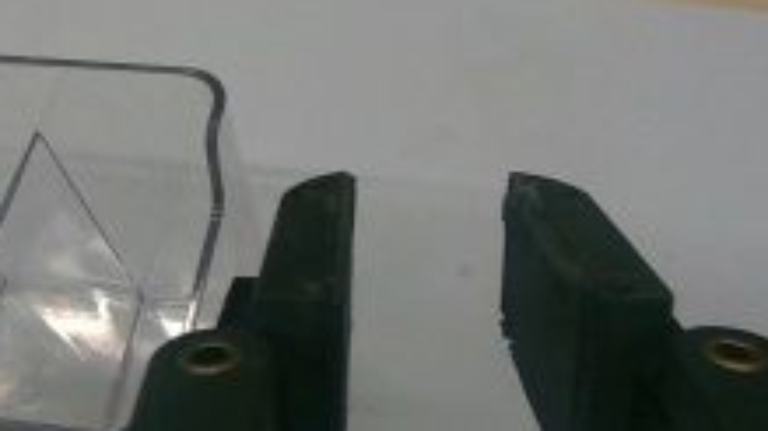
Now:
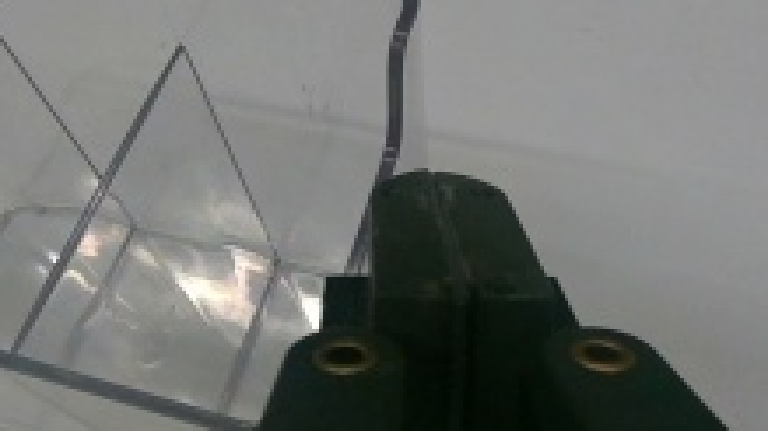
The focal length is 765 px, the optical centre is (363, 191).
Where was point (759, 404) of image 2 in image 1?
hidden
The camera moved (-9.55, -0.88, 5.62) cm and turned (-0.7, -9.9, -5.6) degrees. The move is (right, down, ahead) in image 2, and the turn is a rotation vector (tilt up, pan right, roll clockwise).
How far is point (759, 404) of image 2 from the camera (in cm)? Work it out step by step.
Same point in image 1: hidden, so can't triangulate
Depth by eye ≈ 16.5 cm
